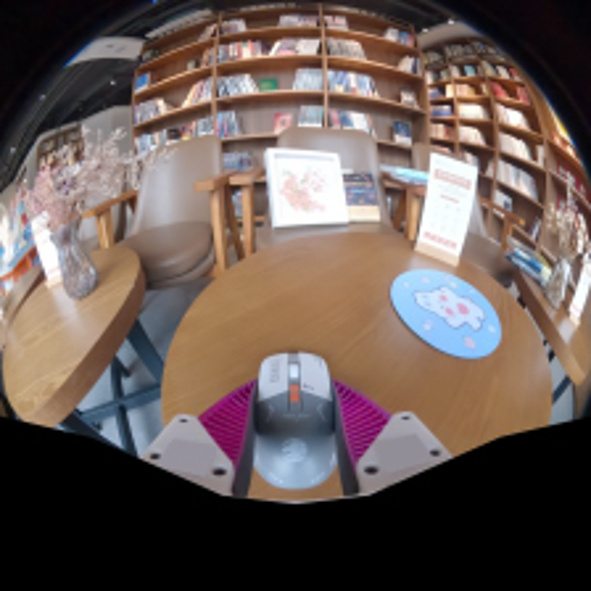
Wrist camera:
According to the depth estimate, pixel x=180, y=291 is 123.4 cm from the camera.
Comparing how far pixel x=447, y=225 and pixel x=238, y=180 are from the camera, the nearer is pixel x=447, y=225.
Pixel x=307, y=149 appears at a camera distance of 84.8 cm.
